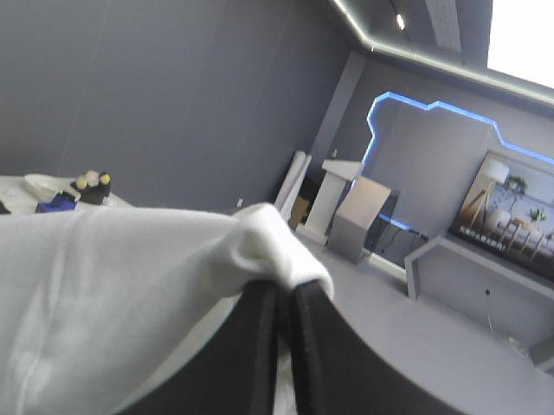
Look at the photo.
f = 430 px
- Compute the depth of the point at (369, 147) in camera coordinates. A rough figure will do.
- around 483 centimeters
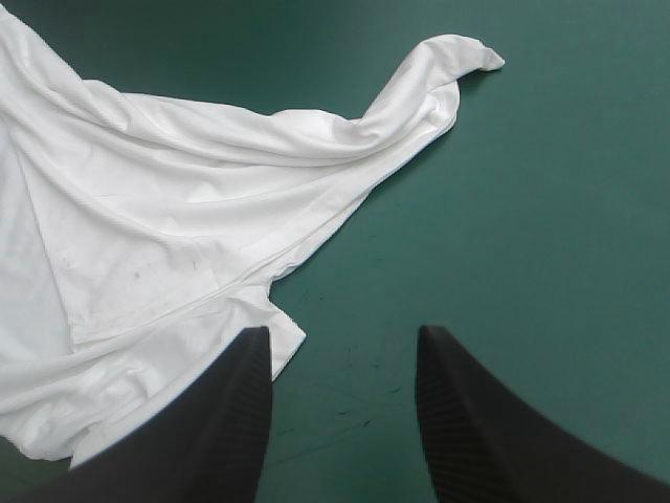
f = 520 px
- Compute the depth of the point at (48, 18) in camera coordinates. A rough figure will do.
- around 58 centimeters
